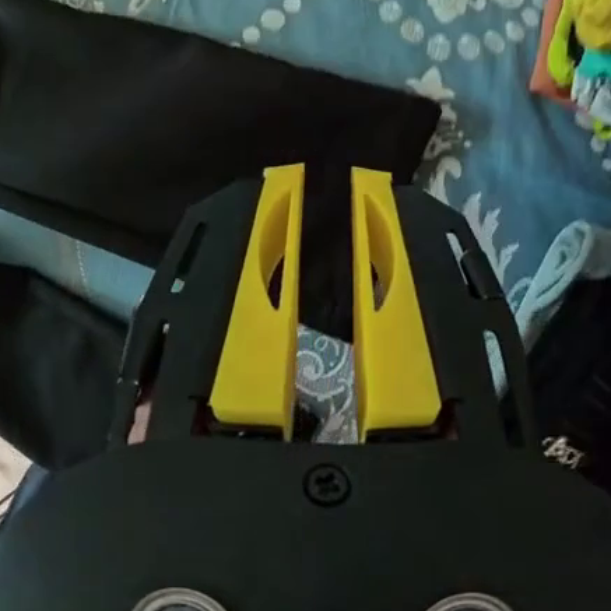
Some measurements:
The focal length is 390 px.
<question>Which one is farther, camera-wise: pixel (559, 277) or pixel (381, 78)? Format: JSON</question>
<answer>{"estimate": "pixel (381, 78)"}</answer>
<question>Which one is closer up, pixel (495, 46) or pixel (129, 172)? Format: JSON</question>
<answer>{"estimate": "pixel (495, 46)"}</answer>
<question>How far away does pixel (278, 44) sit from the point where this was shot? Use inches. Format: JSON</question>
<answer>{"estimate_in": 10.8}</answer>
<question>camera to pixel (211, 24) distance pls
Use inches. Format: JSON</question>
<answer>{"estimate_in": 11.0}</answer>
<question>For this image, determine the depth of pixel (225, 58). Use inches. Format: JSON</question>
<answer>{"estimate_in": 11.0}</answer>
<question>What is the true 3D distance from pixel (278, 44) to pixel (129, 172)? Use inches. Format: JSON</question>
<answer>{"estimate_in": 6.8}</answer>
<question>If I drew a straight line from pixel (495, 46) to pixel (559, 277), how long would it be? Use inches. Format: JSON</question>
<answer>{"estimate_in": 7.7}</answer>
